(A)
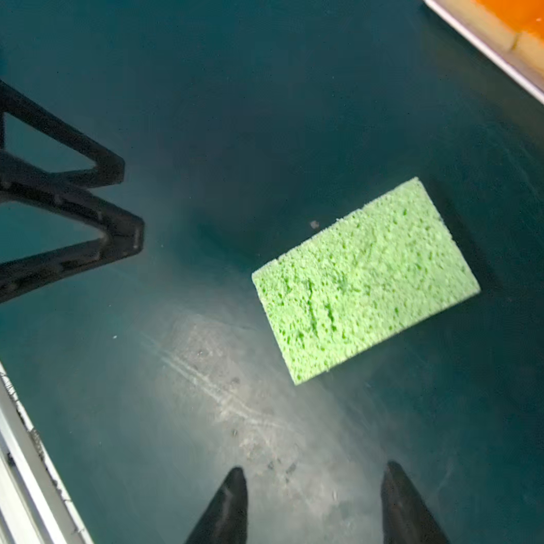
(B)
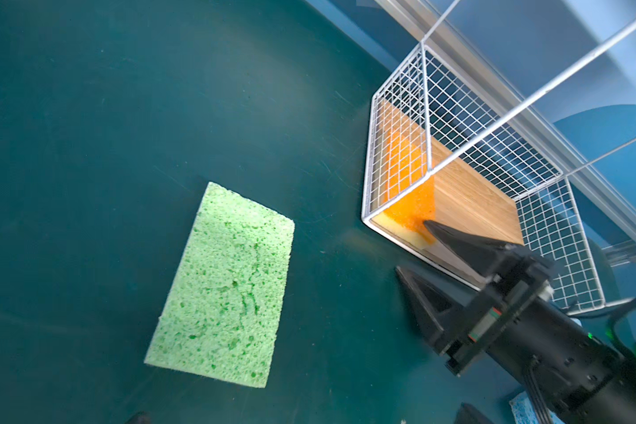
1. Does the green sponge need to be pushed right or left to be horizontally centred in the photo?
right
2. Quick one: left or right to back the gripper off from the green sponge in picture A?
left
